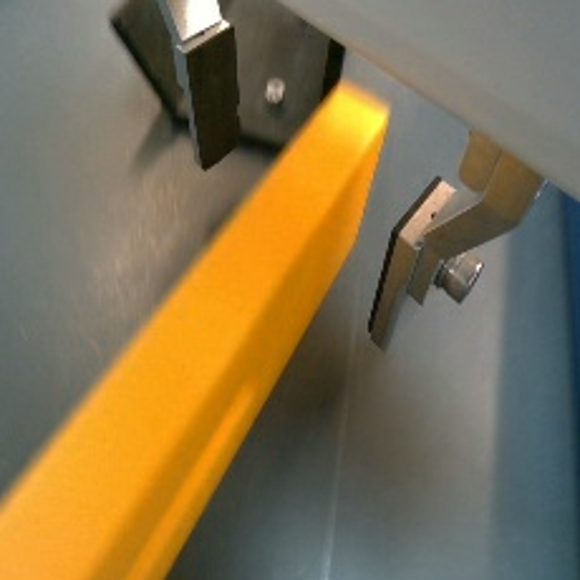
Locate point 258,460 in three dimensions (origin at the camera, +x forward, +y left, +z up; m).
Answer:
(0.129, 0.010, -0.042)

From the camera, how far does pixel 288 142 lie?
0.193 m

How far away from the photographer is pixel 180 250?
0.164 meters

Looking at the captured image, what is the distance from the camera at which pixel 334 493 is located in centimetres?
12.7

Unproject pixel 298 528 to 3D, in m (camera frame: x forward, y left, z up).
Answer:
(0.120, -0.003, -0.055)

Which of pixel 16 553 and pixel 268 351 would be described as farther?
pixel 268 351

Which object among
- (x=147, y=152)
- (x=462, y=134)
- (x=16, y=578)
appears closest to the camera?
(x=16, y=578)

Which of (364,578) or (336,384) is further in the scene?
(336,384)

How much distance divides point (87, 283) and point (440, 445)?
14.0 centimetres

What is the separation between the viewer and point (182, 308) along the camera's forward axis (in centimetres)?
9.0

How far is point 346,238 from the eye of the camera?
0.150 m

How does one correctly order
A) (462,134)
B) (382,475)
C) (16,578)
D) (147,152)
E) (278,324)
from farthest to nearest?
(462,134) → (147,152) → (382,475) → (278,324) → (16,578)

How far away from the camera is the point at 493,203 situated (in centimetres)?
8.6

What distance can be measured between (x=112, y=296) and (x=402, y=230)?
0.358 feet

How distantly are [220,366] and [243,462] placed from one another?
0.171 feet

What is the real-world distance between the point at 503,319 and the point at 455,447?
0.175 feet

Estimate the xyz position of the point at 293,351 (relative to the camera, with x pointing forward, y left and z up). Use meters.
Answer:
(0.150, -0.001, -0.018)

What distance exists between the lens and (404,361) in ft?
0.500

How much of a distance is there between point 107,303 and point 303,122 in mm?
116

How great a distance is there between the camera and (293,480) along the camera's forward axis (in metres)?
0.127

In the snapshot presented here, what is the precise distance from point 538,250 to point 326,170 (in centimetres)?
12.8

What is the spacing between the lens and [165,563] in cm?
10.4

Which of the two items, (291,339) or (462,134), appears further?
(462,134)
